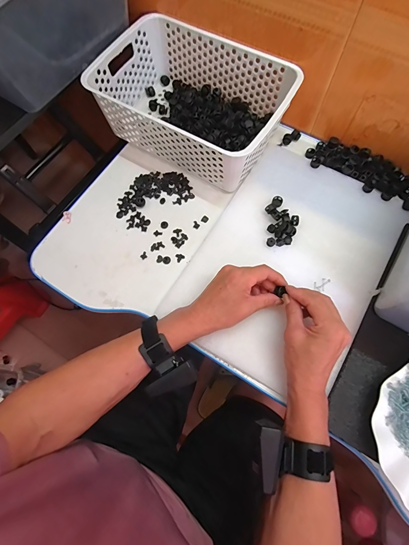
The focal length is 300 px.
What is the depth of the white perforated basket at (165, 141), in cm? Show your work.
Edge pixels: (104, 50), (272, 135)
Real span ≈ 32.9 cm
Apparent span = √((272 − 104)² + (135 − 50)²) = 188 px
Distance from the camera = focal length × real span / apparent span = 300 × 32.9 / 188 = 52.5 cm
